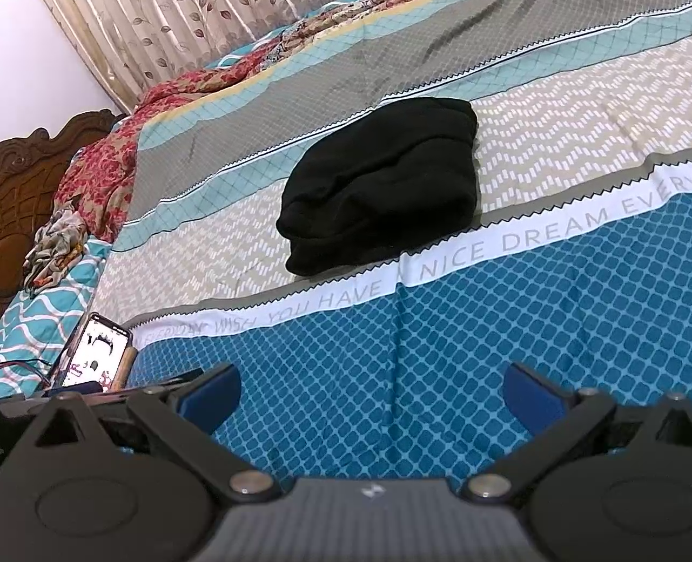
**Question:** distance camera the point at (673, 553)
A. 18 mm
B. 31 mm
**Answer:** B

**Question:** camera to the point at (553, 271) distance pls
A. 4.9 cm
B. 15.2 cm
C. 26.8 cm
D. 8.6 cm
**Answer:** C

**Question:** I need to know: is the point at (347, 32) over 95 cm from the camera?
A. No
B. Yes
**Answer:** A

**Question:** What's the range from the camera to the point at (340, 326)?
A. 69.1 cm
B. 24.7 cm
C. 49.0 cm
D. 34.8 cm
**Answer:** D

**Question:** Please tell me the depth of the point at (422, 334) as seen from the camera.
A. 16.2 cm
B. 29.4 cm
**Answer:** B

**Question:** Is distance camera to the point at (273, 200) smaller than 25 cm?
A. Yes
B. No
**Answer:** B

